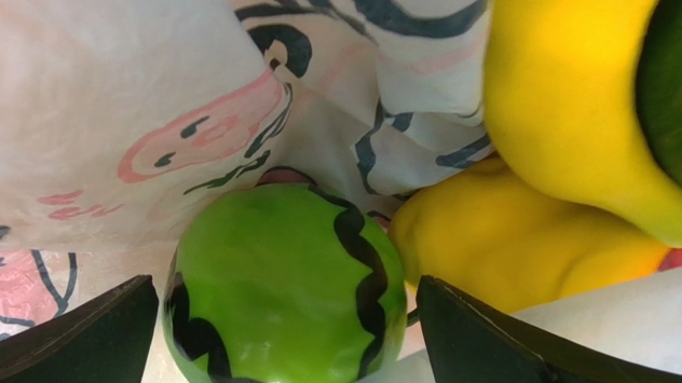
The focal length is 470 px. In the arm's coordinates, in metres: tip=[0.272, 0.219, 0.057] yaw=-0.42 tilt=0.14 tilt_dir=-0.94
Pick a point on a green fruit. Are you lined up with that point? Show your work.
Green fruit: at (284, 322)
Going straight down, the gripper lands at: (288, 281)
Gap right in the picture ≈ -0.004 m
Gap up in the picture ≈ 0.016 m (measured in the arm's xy plane; from this camera angle, the point appears below the landing spot)
Picture right, in the arm's axes = (cos(yaw), sin(yaw)) = (cos(-0.42), sin(-0.42)) = (0.913, -0.408)
Picture up, in the arm's axes = (-sin(yaw), cos(yaw)) = (0.408, 0.913)
Move = gap right × picture right + gap up × picture up = -0.004 × (0.913, -0.408) + 0.016 × (0.408, 0.913) = (0.003, 0.016) m
New position = tip + move = (0.272, 0.219) + (0.003, 0.016) = (0.275, 0.235) m
Length of the move = √(0.003² + 0.016²) = 0.016 m
Lined up (within 0.02 m)? 0.016 < 0.02, so yes
